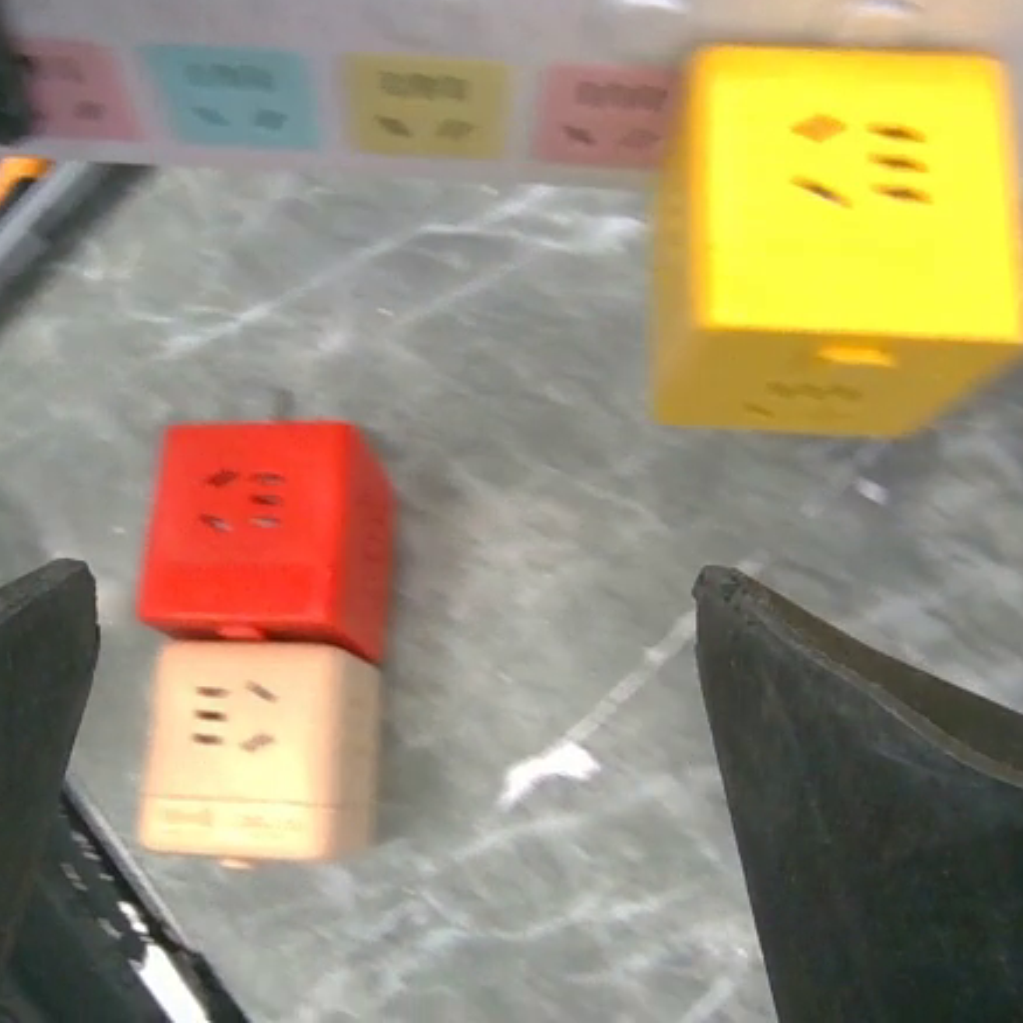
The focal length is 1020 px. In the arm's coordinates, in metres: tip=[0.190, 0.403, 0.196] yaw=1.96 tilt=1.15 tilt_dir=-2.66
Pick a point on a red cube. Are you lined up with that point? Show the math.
Red cube: at (269, 515)
Going straight down, the gripper lands at: (534, 666)
Gap right in the image ≈ -0.065 m
Gap up in the image ≈ 0.039 m
Image right, in the arm's axes = (cos(yaw), sin(yaw)) = (cos(1.96), sin(1.96)) = (-0.379, 0.925)
Image up, in the arm's axes = (-sin(yaw), cos(yaw)) = (-0.925, -0.379)
Move = gap right × image right + gap up × image up = -0.065 × (-0.379, 0.925) + 0.039 × (-0.925, -0.379) = (-0.011, -0.075) m
New position = tip + move = (0.190, 0.403) + (-0.011, -0.075) = (0.179, 0.328) m
Distance to move = √((-0.011)² + (-0.075)²) = 0.076 m
Lined up (within 0.02 m)? 0.076 ≥ 0.02, so no
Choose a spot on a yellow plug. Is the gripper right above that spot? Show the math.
Yellow plug: at (841, 253)
Going straight down, the gripper lands at: (534, 666)
Gap right in the image ≈ 0.074 m
Gap up in the image ≈ 0.061 m
Image right, in the arm's axes = (cos(yaw), sin(yaw)) = (cos(1.96), sin(1.96)) = (-0.379, 0.925)
Image up, in the arm's axes = (-sin(yaw), cos(yaw)) = (-0.925, -0.379)
Move = gap right × image right + gap up × image up = 0.074 × (-0.379, 0.925) + 0.061 × (-0.925, -0.379) = (-0.084, 0.045) m
New position = tip + move = (0.190, 0.403) + (-0.084, 0.045) = (0.106, 0.448) m
Distance to move = √((-0.084)² + 0.045²) = 0.095 m
Lined up (within 0.02 m)? 0.095 ≥ 0.02, so no
